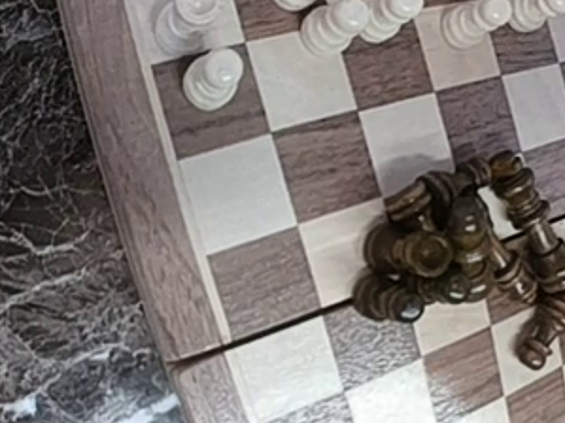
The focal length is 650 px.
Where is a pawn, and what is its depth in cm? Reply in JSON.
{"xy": [212, 78], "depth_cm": 17.3}
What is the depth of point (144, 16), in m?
0.183
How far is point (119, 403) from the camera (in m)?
0.211
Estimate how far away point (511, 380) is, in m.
0.240
